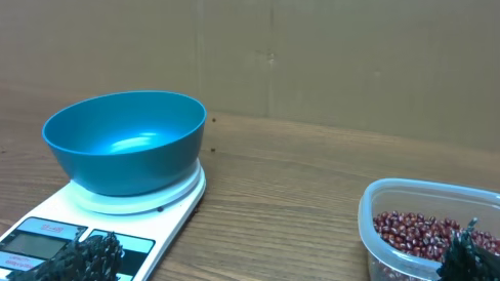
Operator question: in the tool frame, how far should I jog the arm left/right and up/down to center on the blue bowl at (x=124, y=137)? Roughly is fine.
left: 0.21 m / down: 0.12 m

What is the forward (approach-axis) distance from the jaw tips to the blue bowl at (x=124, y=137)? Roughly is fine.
0.32 m

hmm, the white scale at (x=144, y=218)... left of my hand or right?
left

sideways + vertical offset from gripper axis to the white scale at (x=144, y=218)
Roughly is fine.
left: 0.14 m / down: 0.15 m

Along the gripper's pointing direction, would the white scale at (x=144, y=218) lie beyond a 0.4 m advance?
nope

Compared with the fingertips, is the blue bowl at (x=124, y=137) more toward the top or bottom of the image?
top

